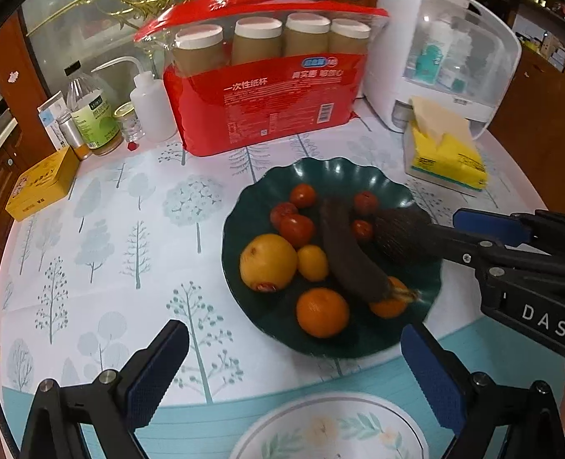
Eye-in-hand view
Question: Give the depth of the yellow tissue pack at (443,151) relative to the camera.
Answer: Roughly 30.1cm from the viewpoint.

Question: Tell me the distance between the yellow tissue pack at (443,151) and the green-labelled bottle at (93,114).
Answer: Straight line: 55.6cm.

Question: From where the camera sits, does the green-labelled bottle at (93,114) lie nearer than the surface at (197,60)? Answer yes or no.
Answer: No

